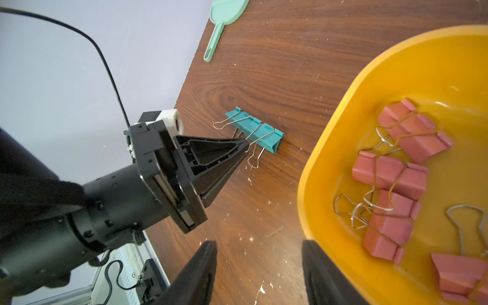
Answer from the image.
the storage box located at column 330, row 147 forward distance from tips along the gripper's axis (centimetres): 7.2
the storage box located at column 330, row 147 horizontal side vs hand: right
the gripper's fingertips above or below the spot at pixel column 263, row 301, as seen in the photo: above
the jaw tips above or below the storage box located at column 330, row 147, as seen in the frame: below
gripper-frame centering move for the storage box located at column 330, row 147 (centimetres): 6.7 right; 2.6 up
